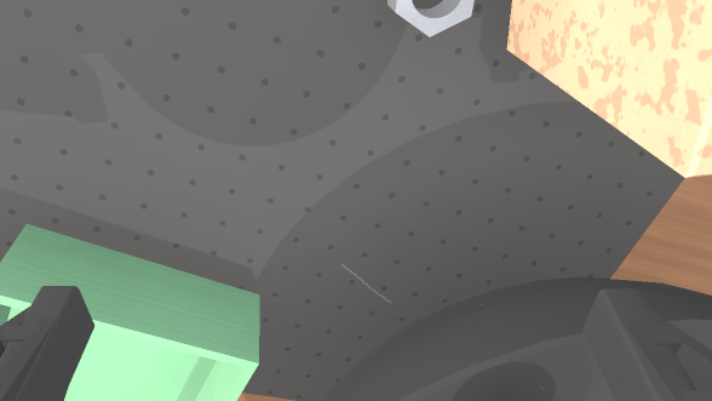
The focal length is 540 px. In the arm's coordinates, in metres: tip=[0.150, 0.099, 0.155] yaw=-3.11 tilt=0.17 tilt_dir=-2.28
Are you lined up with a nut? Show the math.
Nut: at (446, 9)
Where the gripper would land: (312, 167)
Offset right in the picture ≈ 0.034 m
Offset up in the picture ≈ 0.046 m
Picture right, in the arm's axes = (cos(yaw), sin(yaw)) = (cos(-3.11), sin(-3.11)) = (-1.000, -0.032)
Picture up, in the arm's axes = (-sin(yaw), cos(yaw)) = (0.032, -1.000)
Move = offset right · picture right + offset up · picture up = 0.034 · (-1.000, -0.032) + 0.046 · (0.032, -1.000) = (-0.033, -0.047) m
Target = tip + move = (0.150, 0.099) + (-0.033, -0.047) = (0.117, 0.052) m
Length of the move = √((-0.033)² + (-0.047)²) = 0.057 m
Lined up (within 0.02 m)? 0.057 ≥ 0.02, so no
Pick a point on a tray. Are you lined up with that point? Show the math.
Tray: at (135, 313)
Where the gripper would land: (312, 167)
Offset right in the picture ≈ -0.052 m
Offset up in the picture ≈ -0.031 m
Picture right, in the arm's axes = (cos(yaw), sin(yaw)) = (cos(-3.11), sin(-3.11)) = (-1.000, -0.032)
Picture up, in the arm's axes = (-sin(yaw), cos(yaw)) = (0.032, -1.000)
Move = offset right · picture right + offset up · picture up = -0.052 · (-1.000, -0.032) + (-0.031) · (0.032, -1.000) = (0.051, 0.033) m
Target = tip + move = (0.150, 0.099) + (0.051, 0.033) = (0.201, 0.132) m
Length of the move = √(0.051² + 0.033²) = 0.061 m
Lined up (within 0.02 m)? 0.061 ≥ 0.02, so no
